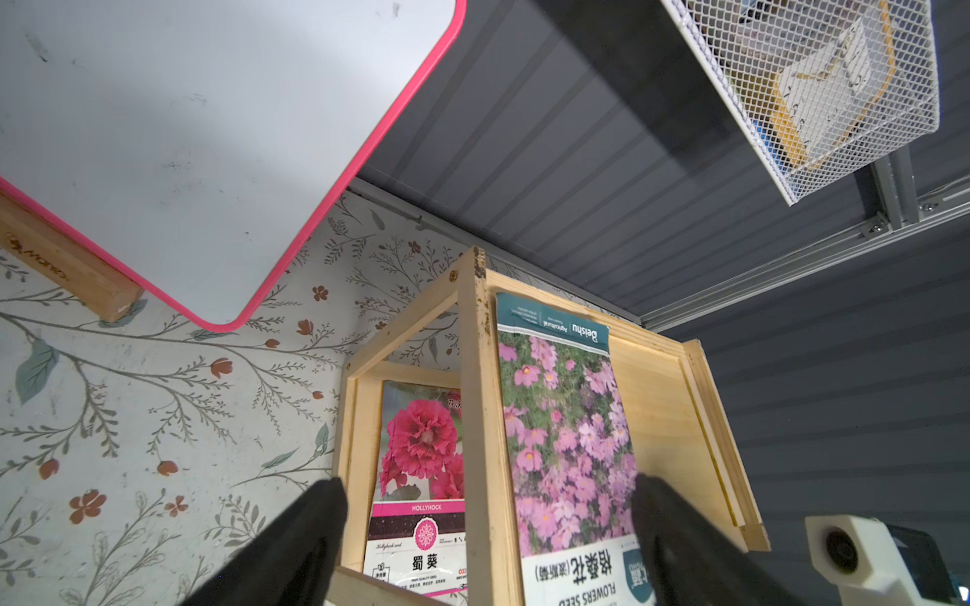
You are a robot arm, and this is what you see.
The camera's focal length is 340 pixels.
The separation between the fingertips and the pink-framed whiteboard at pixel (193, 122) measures 0.25 metres.
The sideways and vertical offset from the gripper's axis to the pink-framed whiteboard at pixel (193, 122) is 0.17 metres left and 0.09 metres up.
